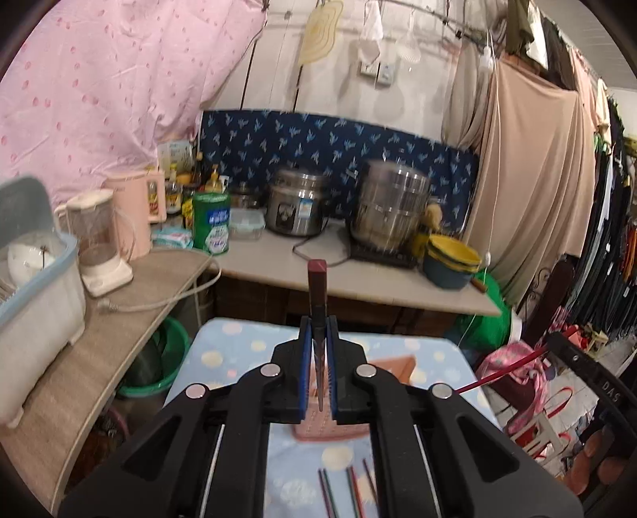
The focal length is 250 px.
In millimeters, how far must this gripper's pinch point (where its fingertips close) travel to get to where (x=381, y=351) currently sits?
485

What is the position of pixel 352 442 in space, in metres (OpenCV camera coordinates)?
(0.058, 0.313, 0.330)

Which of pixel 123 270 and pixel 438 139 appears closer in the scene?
pixel 123 270

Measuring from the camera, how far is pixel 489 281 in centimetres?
107.6

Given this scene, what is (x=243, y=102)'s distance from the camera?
1.06m

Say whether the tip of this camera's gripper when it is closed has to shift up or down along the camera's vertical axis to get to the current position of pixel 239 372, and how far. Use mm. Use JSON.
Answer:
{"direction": "down", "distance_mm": 192}

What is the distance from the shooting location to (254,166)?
45.16 inches

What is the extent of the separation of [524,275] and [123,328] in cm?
170.8

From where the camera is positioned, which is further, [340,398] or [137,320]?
[137,320]

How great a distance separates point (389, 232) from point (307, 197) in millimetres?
333

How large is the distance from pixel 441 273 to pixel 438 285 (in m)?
0.05

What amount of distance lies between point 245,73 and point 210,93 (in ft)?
0.77

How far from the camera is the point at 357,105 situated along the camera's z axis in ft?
3.52

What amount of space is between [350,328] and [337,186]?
0.67 m

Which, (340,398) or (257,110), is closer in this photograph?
(340,398)

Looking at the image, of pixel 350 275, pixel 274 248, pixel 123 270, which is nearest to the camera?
pixel 123 270

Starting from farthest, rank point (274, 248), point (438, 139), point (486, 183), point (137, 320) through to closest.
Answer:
1. point (438, 139)
2. point (486, 183)
3. point (274, 248)
4. point (137, 320)

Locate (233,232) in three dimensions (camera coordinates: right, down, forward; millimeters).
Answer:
(-309, -96, 845)

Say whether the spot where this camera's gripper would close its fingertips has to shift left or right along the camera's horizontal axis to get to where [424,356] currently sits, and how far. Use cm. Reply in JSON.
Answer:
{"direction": "right", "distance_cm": 27.0}

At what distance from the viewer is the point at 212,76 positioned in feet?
2.76

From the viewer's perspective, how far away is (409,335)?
94.3 centimetres

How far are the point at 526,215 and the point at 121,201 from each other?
1.72 metres

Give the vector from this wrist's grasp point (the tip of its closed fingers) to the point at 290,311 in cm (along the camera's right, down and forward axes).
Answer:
(-10.2, 16.1, 75.8)

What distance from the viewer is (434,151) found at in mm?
1050

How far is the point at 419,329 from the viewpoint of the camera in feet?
3.04

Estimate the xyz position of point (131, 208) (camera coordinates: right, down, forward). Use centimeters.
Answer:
(-51.1, -13.8, 51.5)

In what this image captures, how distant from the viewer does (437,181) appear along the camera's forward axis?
3.591 ft
